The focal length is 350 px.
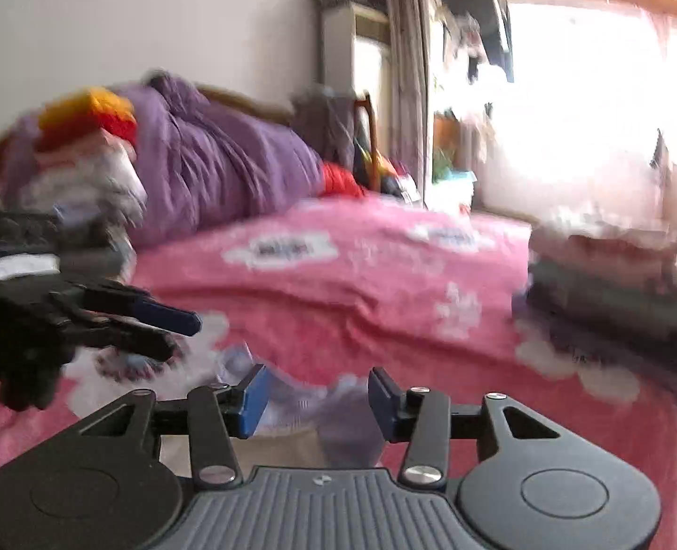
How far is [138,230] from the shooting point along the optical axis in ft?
2.293

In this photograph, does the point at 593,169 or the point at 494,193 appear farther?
the point at 494,193

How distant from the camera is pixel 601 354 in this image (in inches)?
13.83

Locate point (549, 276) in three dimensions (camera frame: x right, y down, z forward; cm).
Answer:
(28.8, -0.1, 41.5)

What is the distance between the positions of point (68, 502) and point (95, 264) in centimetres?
59.3

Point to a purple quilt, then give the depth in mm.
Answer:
[220,160], 880 mm

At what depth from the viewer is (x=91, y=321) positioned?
6.96 inches

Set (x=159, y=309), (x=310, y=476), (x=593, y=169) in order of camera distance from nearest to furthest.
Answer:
(x=310, y=476), (x=159, y=309), (x=593, y=169)

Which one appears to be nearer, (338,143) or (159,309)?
(159,309)

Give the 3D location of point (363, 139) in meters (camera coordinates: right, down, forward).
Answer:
(0.127, -0.656, 1.602)

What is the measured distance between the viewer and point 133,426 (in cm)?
6.3

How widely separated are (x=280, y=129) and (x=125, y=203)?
65.8cm

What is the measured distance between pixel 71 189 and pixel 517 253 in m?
0.943

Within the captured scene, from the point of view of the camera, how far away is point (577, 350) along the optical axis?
37.2 cm

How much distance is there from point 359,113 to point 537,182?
232.3cm

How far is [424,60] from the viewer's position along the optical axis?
2046 mm

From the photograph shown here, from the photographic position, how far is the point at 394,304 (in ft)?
1.631

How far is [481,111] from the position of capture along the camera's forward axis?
2.970m
